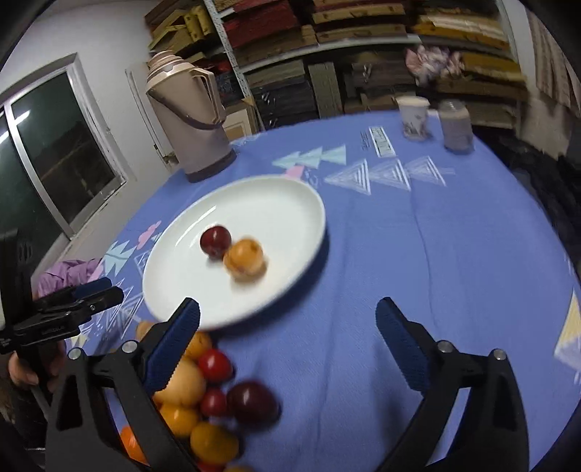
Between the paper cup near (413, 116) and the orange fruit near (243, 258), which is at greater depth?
the paper cup

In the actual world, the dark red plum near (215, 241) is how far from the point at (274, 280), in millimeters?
91mm

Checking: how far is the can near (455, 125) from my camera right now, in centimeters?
27.3cm

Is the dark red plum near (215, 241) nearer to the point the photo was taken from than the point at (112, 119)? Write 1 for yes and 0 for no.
1

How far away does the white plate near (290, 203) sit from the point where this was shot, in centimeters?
30.8cm

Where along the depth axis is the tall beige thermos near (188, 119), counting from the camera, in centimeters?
43.3cm

